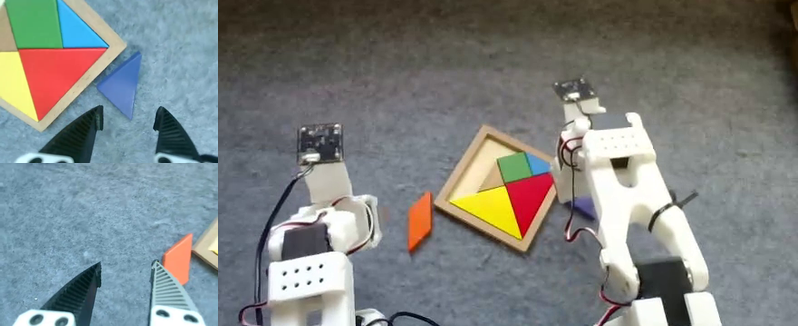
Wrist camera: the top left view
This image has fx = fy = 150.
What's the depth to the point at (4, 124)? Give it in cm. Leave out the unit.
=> 16.3
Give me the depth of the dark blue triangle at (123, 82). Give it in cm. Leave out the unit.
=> 13.0
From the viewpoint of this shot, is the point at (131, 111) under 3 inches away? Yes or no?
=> no
